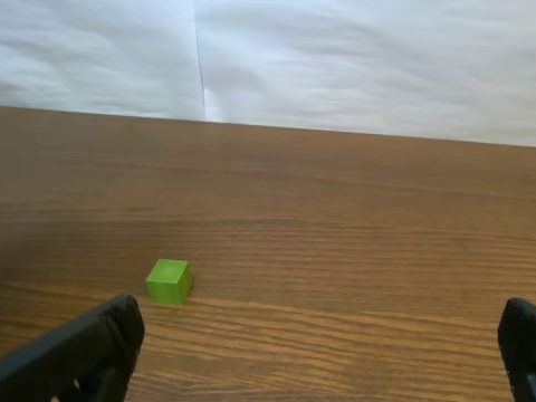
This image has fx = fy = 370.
How far are the gripper fingertips from the green cube at <170, 279>? Answer in cm.
Close to 23.9 cm.
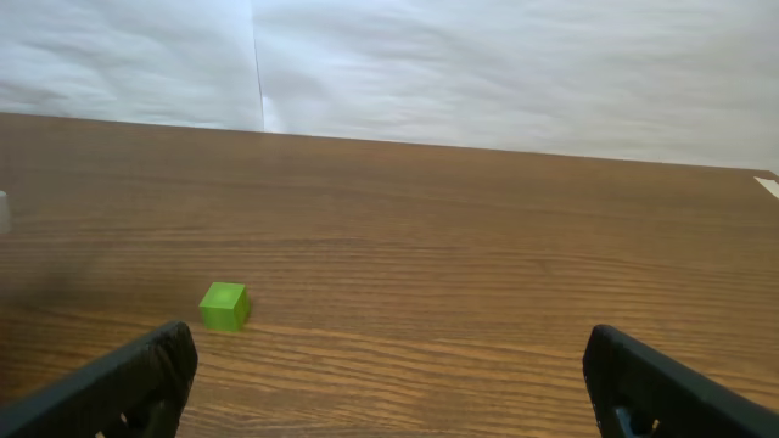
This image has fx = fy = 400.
How far are the gripper fingertips from the green cube at <225, 299>? Answer in cm.
Close to 24.4 cm.
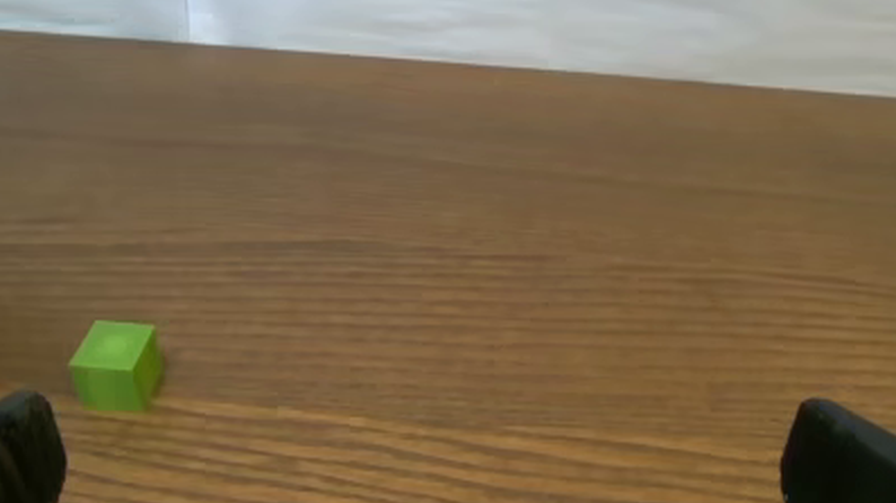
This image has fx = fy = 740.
How far are the gripper fingertips from the green cube at <118, 357>? Answer in cm.
Close to 24.2 cm.
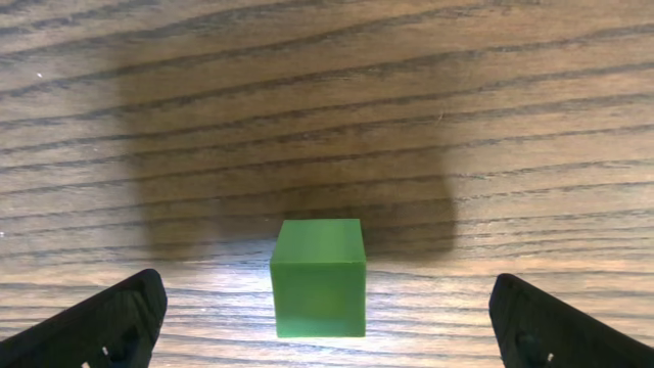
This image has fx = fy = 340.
How far are the gripper fingertips from the green cube at <319, 256>? Answer in cm.
Close to 1.3 cm.
